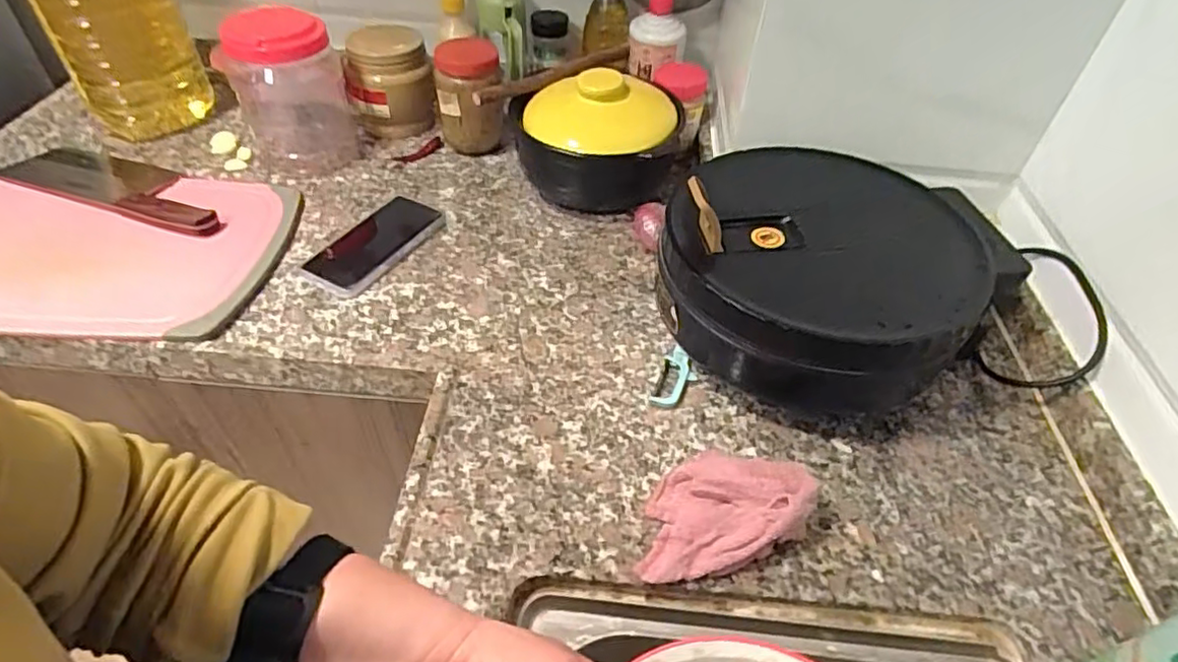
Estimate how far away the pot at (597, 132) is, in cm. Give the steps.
Endpoints: (510, 120), (684, 120)
True size ≈ 21.4 cm
Apparent size = 684 - 510 = 174 px
Focal length ≈ 640 px
Distance from the camera = focal length * true size / apparent size = 640 * 21.4 / 174 = 78.7 cm
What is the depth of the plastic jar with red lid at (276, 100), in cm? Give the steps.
Endpoints: (254, 7), (325, 173)
True size ≈ 23.2 cm
Apparent size = sqrt((325 - 254)^2 + (173 - 7)^2) = 181 px
Distance from the camera = focal length * true size / apparent size = 640 * 23.2 / 181 = 82.0 cm
